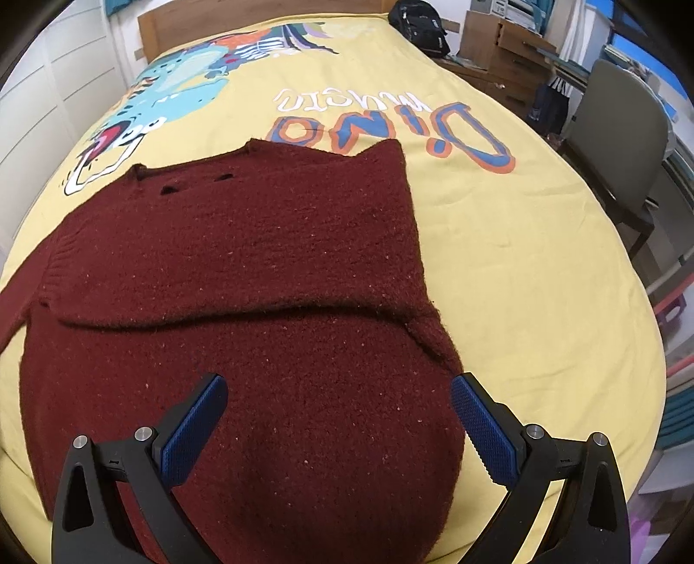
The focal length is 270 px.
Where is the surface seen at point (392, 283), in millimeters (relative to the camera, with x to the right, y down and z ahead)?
(34, -9, 180)

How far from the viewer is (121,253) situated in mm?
209

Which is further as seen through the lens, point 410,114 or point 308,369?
point 410,114

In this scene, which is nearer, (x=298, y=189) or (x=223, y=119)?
(x=298, y=189)

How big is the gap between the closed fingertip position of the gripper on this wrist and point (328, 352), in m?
0.043

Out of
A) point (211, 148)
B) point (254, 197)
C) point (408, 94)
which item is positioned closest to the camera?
point (254, 197)

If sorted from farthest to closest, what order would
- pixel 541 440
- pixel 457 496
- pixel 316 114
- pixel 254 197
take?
pixel 316 114
pixel 254 197
pixel 457 496
pixel 541 440

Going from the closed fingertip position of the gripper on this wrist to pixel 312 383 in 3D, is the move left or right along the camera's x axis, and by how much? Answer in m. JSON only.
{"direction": "left", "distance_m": 0.020}

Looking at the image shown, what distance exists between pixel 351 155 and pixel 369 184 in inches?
3.48

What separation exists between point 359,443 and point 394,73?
75.0 centimetres

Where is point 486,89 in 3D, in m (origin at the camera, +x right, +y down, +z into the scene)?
(0.856, -1.232, 1.062)

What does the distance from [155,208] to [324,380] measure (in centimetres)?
25.7

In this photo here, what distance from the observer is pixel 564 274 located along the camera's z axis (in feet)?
0.690

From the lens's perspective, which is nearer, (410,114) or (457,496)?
(457,496)

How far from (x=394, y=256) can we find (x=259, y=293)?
100mm

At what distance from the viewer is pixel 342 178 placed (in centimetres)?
23.0

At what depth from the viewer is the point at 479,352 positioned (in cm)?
17.8

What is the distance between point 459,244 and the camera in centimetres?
22.1

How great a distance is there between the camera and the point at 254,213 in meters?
0.220

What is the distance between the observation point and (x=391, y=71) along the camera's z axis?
1.660 feet

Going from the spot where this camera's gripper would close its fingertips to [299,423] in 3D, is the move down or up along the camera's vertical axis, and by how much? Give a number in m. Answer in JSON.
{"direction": "down", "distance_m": 0.041}

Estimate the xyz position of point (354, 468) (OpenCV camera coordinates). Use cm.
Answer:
(0.7, 10.3, 13.7)

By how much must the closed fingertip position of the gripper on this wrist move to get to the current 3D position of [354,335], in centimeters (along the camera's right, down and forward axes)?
(0.6, -1.1, 4.7)

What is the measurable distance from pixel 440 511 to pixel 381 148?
299mm

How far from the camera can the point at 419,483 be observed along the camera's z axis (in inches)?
5.13

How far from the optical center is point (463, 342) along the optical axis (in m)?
0.182

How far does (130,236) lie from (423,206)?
1.017ft
